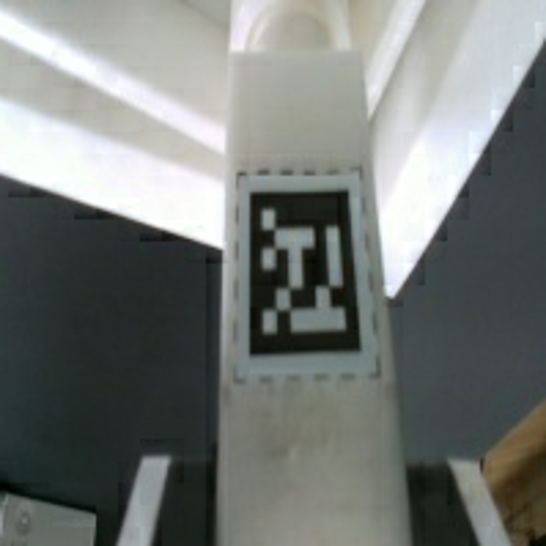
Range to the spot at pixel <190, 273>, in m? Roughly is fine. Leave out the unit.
0.21
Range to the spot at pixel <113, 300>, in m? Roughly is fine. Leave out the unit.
0.22
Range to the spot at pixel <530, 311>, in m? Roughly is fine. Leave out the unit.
0.22
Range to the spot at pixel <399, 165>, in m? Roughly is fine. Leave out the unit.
0.13
